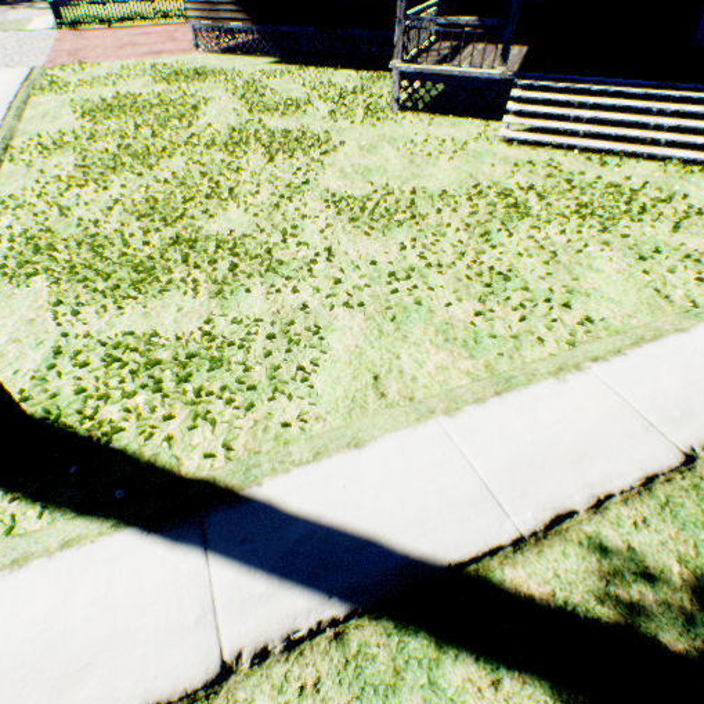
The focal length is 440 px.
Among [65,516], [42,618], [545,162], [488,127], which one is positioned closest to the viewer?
[42,618]

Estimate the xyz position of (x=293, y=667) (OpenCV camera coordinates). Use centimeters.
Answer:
(-37, 194, 285)

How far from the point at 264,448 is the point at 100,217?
5.56m

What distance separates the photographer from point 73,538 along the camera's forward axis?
10.9ft

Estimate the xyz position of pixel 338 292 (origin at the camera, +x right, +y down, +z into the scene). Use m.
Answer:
(-0.20, -0.79, 5.75)

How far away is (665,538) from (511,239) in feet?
14.7

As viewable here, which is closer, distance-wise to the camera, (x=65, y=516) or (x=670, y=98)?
(x=65, y=516)

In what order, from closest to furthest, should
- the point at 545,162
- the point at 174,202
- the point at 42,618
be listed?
the point at 42,618 < the point at 174,202 < the point at 545,162

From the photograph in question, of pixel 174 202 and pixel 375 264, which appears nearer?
pixel 375 264

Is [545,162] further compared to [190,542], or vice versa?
[545,162]

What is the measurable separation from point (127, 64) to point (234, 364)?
16.4 m

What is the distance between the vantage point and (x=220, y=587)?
3147 mm

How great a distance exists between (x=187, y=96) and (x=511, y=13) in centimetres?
895

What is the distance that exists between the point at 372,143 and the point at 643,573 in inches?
358

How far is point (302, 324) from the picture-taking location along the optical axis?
5.28 m

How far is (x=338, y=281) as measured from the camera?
19.2ft

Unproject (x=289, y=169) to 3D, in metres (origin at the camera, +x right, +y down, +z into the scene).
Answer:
(-1.27, -3.68, 8.62)

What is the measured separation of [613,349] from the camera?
16.3 feet

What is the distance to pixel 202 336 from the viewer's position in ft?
16.6

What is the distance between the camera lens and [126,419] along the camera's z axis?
418 cm

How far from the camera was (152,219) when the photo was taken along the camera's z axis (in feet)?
22.8

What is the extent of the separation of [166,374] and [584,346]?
4581mm

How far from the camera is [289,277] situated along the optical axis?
5901 millimetres
